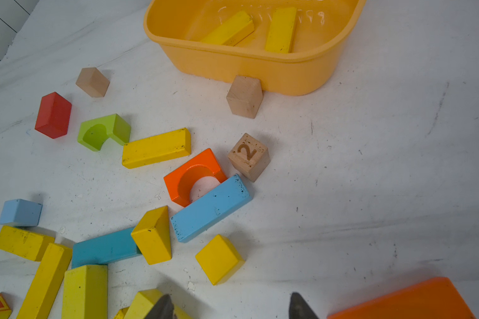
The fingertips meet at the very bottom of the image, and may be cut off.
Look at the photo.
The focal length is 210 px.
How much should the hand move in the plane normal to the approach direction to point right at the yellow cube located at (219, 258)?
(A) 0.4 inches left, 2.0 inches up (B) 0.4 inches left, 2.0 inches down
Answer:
B
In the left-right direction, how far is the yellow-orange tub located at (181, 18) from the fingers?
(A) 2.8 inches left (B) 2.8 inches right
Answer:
A
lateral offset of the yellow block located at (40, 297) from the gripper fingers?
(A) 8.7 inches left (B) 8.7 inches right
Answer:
A
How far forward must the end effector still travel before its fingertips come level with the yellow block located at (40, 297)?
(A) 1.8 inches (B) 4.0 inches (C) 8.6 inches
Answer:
B
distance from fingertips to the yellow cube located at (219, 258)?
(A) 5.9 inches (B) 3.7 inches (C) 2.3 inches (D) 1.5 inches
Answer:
B
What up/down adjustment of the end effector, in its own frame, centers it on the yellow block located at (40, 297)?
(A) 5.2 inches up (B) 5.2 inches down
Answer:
B
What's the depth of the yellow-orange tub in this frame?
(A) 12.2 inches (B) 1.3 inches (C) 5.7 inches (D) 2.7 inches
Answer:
A
